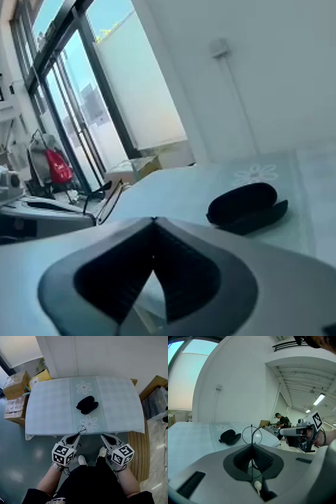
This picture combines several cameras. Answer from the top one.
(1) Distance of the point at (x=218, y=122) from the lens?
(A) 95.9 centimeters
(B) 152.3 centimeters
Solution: (A)
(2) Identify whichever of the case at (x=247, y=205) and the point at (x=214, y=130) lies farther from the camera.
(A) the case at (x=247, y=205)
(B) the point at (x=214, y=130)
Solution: (B)
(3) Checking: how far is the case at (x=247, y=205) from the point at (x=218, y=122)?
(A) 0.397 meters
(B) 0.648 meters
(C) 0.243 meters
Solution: (B)
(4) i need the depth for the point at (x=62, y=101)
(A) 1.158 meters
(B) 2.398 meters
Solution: (B)
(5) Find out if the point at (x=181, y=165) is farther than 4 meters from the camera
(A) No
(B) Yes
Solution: (A)
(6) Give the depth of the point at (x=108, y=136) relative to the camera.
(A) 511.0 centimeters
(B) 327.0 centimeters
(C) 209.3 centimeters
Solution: (C)
